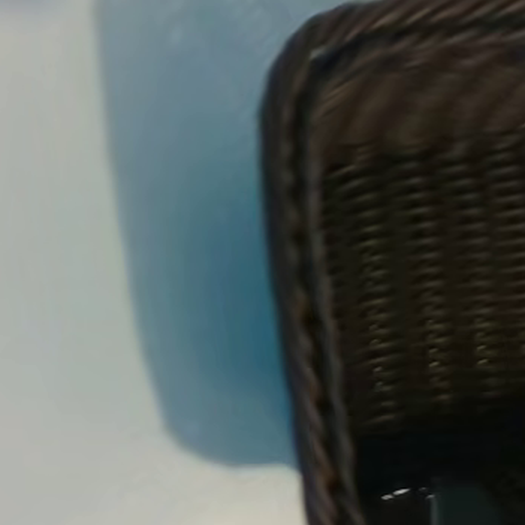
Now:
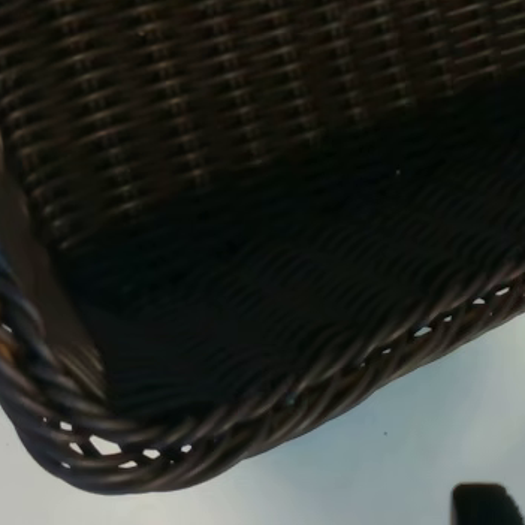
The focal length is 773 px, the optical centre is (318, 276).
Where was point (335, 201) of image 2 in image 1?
out of view
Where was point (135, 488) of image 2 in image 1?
out of view
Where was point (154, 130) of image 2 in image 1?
[424, 360]
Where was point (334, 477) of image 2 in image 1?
out of view
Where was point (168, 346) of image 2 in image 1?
out of view
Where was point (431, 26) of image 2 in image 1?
out of view
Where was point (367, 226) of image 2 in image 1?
out of view
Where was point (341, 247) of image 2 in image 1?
out of view
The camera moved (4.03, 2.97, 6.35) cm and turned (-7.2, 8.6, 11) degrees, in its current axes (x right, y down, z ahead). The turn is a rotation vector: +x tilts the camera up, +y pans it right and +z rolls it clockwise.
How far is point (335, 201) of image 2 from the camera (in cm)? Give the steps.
Same point in image 1: out of view, so can't triangulate
Depth by eye: about 22.7 cm
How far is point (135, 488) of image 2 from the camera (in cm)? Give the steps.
Same point in image 1: out of view, so can't triangulate
Depth by eye: about 14.6 cm
